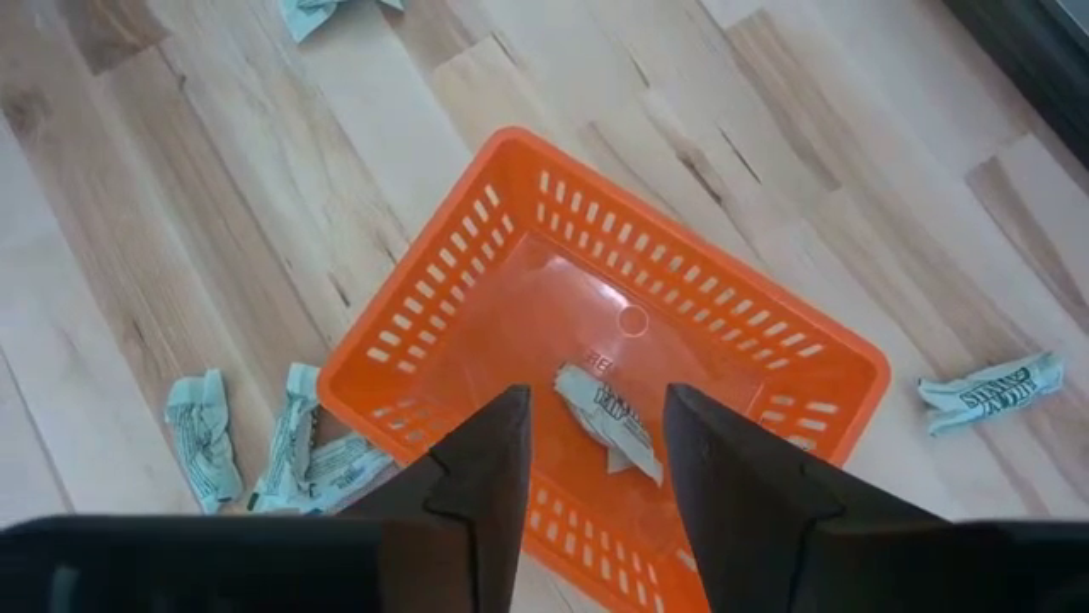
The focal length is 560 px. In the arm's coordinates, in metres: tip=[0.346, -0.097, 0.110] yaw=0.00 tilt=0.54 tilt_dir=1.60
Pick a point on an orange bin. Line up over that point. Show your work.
Orange bin: pixel (550, 274)
Spot straight below the gripper: (581, 408)
Gap right in the image: about -0.012 m
Gap up in the image: about 0.056 m
Image right, in the arm's axes = (cos(yaw), sin(yaw)) = (cos(0.00), sin(0.00)) = (1.000, 0.000)
Image up, in the arm's axes = (-sin(yaw), cos(yaw)) = (0.000, 1.000)
Move = gap right * image right + gap up * image up = -0.012 * (1.000, 0.000) + 0.056 * (0.000, 1.000) = (-0.012, 0.056) m
Goal = tip + move = (0.346, -0.097) + (-0.012, 0.056) = (0.334, -0.041) m
Distance to move = sqrt((-0.012)^2 + 0.056^2) = 0.057 m
Lined up before moving (within 0.02 m)? 0.057 >= 0.02, so no
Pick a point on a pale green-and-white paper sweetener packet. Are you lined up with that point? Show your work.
Pale green-and-white paper sweetener packet: pixel (1004, 389)
Spot straight below the gripper: (581, 408)
Gap right in the image: about 0.168 m
Gap up in the image: about 0.007 m
Image right, in the arm's axes = (cos(yaw), sin(yaw)) = (cos(0.00), sin(0.00)) = (1.000, 0.000)
Image up, in the arm's axes = (-sin(yaw), cos(yaw)) = (0.000, 1.000)
Move = gap right * image right + gap up * image up = 0.168 * (1.000, 0.000) + 0.007 * (0.000, 1.000) = (0.168, 0.007) m
Goal = tip + move = (0.346, -0.097) + (0.168, 0.007) = (0.514, -0.090) m
Distance to move = sqrt(0.168^2 + 0.007^2) = 0.168 m
Lined up (within 0.02 m)? 0.168 >= 0.02, so no
